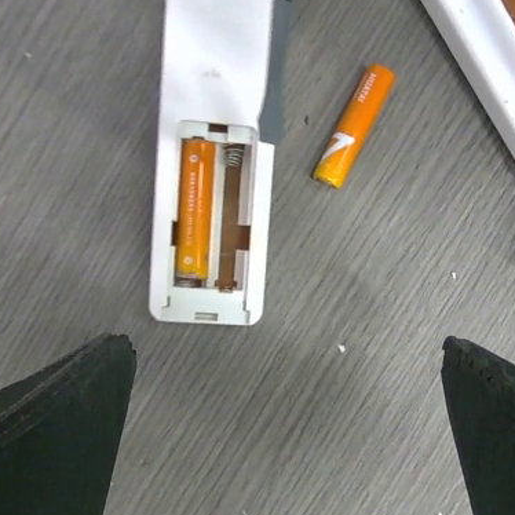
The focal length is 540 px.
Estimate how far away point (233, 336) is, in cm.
18.9
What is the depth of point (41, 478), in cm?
9.6
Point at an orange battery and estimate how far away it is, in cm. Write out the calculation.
Position in the image: (358, 119)
Opposite edges: (325, 184), (384, 67)
Size in pixels = √((384 − 325)² + (184 − 67)²) = 131 px
Physical size ≈ 4.3 cm
Depth = focal length × physical size ÷ size in pixels = 540 × 4.3 ÷ 131 = 17.7 cm
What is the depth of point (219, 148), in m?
0.16
